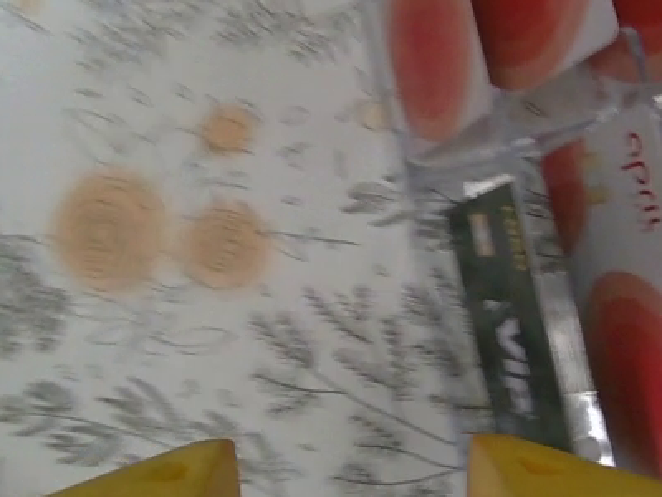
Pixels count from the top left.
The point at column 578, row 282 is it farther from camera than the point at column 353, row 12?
no
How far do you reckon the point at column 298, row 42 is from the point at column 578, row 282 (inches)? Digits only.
4.5
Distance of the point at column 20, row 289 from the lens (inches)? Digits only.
8.9
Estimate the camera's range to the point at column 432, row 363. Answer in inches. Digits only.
7.9
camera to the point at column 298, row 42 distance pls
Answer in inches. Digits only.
8.2
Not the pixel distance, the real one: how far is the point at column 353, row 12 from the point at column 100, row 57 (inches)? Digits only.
3.5
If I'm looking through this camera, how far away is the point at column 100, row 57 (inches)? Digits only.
8.7
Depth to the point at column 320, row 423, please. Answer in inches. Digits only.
8.1
